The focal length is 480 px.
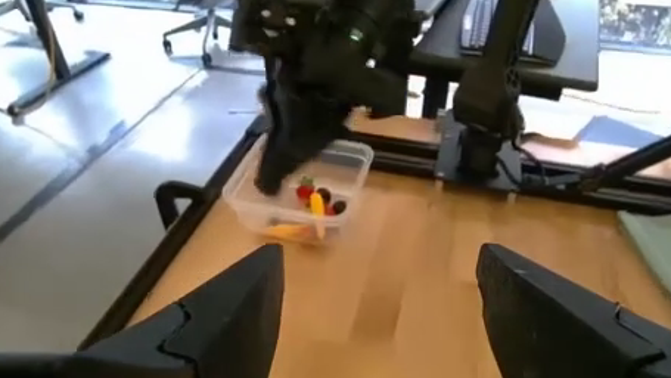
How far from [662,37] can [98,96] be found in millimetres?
3552

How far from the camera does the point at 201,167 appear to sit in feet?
7.305

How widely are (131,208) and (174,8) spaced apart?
2.308 m

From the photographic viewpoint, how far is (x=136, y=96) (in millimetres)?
2736

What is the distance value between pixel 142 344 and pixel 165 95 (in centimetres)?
291.3

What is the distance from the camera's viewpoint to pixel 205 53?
3.120 meters

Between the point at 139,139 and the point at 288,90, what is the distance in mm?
2238

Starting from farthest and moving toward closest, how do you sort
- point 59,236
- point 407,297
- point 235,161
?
1. point 59,236
2. point 235,161
3. point 407,297

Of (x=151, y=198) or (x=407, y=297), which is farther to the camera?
(x=151, y=198)

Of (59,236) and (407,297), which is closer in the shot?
(407,297)

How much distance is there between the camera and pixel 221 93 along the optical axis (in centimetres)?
278.5

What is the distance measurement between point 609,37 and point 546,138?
2.920m

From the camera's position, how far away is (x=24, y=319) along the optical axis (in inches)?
61.08

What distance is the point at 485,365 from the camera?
49.7cm

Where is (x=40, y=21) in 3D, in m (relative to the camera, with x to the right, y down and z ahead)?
(-1.649, -0.936, 2.652)

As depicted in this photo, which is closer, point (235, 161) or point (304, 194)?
point (304, 194)

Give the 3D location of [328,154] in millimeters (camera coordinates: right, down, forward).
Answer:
(-11, -52, 718)

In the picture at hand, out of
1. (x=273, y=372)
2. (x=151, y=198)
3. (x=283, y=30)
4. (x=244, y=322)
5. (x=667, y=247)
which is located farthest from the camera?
(x=151, y=198)

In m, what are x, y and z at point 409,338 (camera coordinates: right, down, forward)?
(0.080, 0.164, 0.522)

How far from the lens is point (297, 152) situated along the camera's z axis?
37.4 cm

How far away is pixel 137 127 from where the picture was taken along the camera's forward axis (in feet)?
8.145

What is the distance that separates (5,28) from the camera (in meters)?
3.438

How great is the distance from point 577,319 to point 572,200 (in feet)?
2.289
